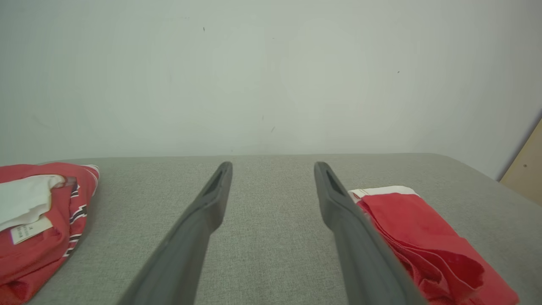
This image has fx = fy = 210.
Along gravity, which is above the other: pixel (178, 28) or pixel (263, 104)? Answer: Pixel (178, 28).
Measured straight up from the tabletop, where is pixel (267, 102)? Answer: 67 millimeters.
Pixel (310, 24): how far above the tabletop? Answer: 267 millimeters.
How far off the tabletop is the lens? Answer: 199 millimeters.
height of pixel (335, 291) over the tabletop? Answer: 0 millimeters.
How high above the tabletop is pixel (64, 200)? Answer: 34 millimeters.
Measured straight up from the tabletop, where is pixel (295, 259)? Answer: 0 millimeters.
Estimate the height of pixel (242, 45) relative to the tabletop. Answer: 203 millimeters.
